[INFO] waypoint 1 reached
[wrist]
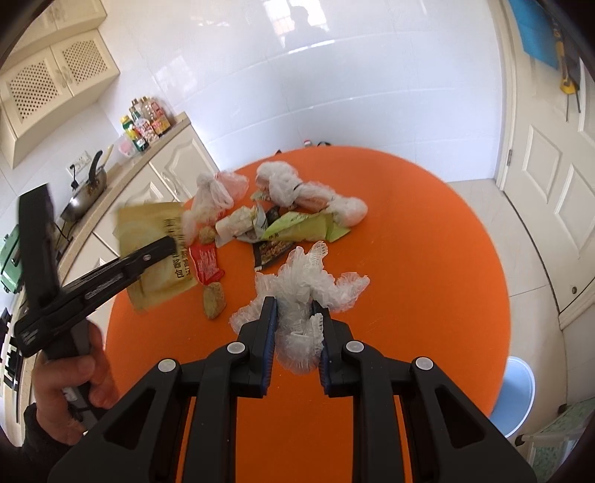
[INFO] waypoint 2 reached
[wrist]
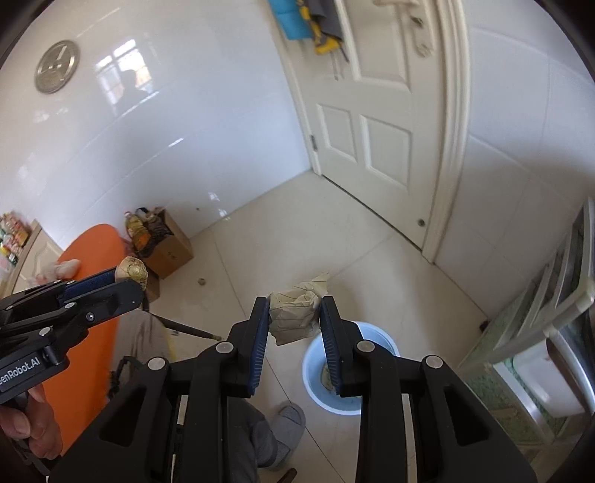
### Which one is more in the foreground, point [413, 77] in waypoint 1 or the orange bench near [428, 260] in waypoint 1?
The orange bench near [428, 260] in waypoint 1

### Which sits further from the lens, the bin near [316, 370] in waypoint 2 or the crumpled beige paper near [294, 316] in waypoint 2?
The bin

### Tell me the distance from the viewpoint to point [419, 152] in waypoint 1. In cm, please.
105.3cm

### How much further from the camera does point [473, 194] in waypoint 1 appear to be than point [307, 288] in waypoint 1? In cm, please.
90.1cm

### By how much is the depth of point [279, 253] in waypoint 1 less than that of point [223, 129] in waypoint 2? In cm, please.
84.7cm

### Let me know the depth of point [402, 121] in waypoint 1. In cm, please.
93.8cm

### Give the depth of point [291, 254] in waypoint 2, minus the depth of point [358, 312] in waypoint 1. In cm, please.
94.1cm

